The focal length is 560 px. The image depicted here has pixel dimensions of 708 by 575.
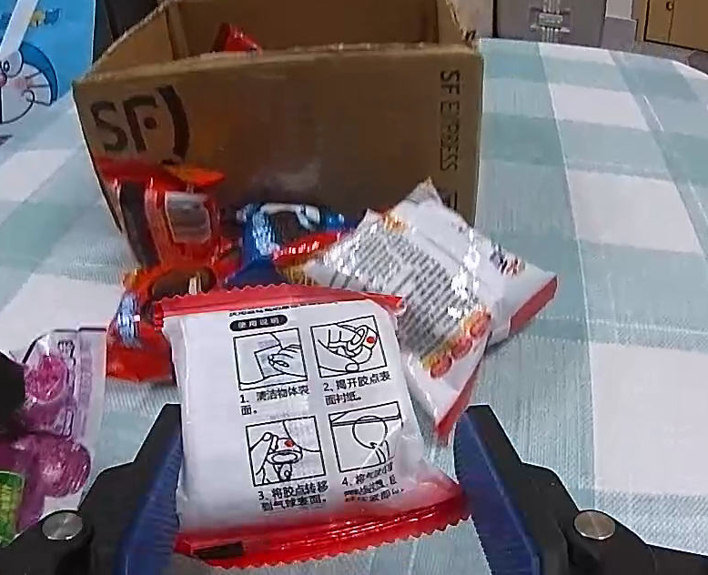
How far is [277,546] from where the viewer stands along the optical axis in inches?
4.17

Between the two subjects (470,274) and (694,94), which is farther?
(694,94)

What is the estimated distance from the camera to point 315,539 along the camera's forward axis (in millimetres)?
107

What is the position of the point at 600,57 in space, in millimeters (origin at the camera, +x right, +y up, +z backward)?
(257, 236, -505)

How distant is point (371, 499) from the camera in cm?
11.1

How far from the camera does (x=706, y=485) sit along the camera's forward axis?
0.580 ft

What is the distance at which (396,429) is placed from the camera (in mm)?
117

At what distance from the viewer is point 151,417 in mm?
223

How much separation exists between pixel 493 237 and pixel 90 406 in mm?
222

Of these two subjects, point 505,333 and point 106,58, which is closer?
point 505,333

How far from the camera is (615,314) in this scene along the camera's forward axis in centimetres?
24.8

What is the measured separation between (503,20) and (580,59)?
1.296 metres

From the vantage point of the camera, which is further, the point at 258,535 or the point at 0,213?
the point at 0,213

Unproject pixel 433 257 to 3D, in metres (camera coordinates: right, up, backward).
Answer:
(0.030, 0.011, -0.210)

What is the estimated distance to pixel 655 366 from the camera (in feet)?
0.732

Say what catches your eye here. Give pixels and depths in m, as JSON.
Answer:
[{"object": "open brown cardboard box", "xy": [301, 106], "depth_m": 0.253}]

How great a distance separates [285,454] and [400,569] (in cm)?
9.1
